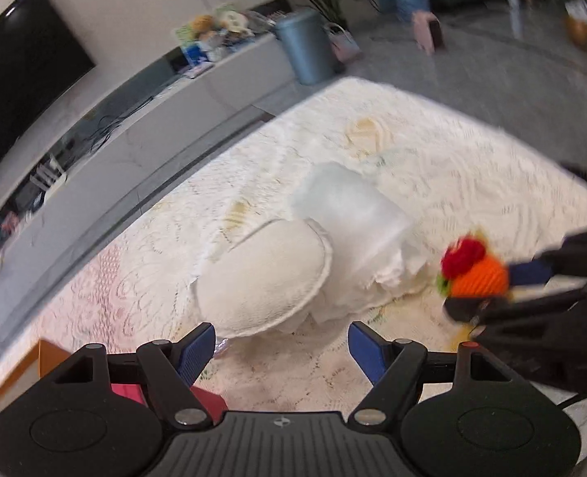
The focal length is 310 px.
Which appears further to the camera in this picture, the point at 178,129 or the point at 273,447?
the point at 178,129

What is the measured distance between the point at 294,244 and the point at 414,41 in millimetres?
1948

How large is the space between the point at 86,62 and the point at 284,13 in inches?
47.56

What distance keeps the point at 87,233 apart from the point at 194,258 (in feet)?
4.897

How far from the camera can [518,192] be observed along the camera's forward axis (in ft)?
0.815

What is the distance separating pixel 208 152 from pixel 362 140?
1.154m

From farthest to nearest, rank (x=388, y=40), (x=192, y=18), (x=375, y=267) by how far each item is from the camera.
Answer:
(x=388, y=40)
(x=192, y=18)
(x=375, y=267)

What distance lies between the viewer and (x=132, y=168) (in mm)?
1429

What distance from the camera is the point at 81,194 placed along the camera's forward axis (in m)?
1.336

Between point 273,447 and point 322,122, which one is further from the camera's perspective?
point 322,122

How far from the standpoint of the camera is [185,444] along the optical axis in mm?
49

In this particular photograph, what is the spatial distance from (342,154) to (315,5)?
1710 mm

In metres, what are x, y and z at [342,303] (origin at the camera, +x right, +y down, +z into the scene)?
(0.041, 0.053, 0.248)

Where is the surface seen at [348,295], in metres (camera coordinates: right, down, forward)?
(0.044, 0.045, 0.241)

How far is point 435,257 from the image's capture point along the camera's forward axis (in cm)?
25.0

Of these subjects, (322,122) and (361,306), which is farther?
(322,122)

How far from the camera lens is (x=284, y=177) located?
0.394m

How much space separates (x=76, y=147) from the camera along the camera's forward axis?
138.1 centimetres

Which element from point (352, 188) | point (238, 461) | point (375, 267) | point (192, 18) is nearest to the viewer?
point (238, 461)

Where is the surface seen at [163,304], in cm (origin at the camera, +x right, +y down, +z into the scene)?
(-15.6, 7.7, 33.6)

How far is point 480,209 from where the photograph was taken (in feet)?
0.850

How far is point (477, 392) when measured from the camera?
60 mm

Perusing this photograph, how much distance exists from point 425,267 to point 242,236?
0.208 m
